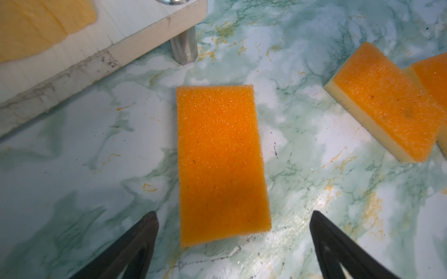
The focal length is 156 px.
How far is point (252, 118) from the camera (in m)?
0.140
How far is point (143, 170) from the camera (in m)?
0.135
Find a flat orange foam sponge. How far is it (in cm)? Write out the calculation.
Pixel: (221, 164)
Edge pixels: (178, 166), (263, 164)
Apparent size = sqrt((263 - 178)^2 + (166 - 164)^2) = 85 px
Actual size: about 7.0 cm
Distance = focal length * actual size / apparent size = 156 * 7.0 / 85 = 12.8 cm
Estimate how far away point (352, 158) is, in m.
0.166
